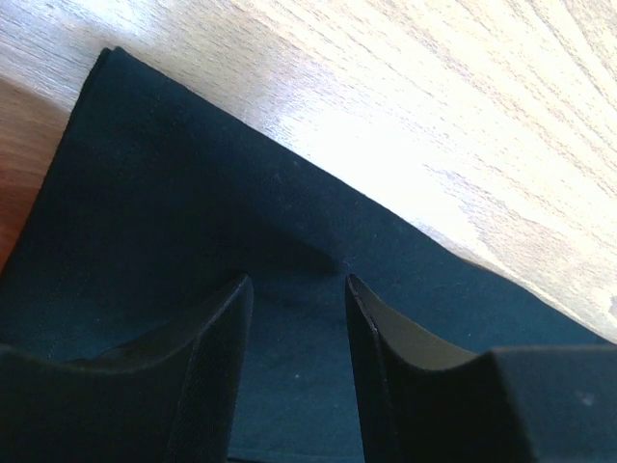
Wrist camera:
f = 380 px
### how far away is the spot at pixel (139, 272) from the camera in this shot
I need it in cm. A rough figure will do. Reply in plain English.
Relative to the camera, the spot at pixel (139, 272) sits at a depth of 14 centimeters.

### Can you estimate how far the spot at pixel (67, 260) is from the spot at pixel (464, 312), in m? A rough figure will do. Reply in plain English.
distance from the spot at pixel (464, 312) to the spot at pixel (67, 260) is roughly 0.18 meters

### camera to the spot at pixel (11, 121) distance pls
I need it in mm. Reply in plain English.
The spot at pixel (11, 121) is at a depth of 108 millimeters.

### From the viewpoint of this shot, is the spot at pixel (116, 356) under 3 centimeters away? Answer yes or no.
No.

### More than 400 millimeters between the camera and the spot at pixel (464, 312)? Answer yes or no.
No.

